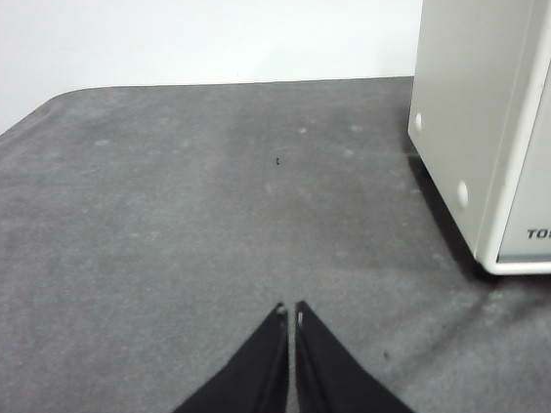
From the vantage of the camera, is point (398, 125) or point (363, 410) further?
point (398, 125)

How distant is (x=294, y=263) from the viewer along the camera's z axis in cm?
32.5

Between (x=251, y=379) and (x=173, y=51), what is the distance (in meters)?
0.679

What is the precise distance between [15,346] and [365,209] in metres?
0.271

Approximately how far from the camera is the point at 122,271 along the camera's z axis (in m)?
0.330

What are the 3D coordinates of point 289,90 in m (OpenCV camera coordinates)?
(0.021, -0.173, 0.659)

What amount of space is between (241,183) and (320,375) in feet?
1.174

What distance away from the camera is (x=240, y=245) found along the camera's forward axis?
34.7 centimetres

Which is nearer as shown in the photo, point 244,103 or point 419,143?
point 419,143

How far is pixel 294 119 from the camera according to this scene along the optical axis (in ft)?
1.847

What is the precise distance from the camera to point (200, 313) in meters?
0.288

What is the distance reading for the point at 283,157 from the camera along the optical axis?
0.473 metres

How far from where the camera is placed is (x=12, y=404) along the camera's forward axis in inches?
9.54

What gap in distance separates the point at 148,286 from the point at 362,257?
0.154 meters

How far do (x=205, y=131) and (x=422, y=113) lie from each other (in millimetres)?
268

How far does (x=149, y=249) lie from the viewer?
1.148 feet

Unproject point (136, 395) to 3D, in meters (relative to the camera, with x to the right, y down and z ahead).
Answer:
(-0.074, 0.101, 0.241)

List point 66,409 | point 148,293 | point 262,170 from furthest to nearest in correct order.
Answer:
point 262,170 → point 148,293 → point 66,409

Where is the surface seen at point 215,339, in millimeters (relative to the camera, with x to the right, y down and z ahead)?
(-36, 80, 269)

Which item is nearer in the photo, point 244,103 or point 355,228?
point 355,228

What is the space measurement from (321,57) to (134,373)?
1.821 feet

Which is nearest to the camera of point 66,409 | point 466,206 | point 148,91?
point 66,409

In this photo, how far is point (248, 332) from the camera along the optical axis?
27.2 centimetres
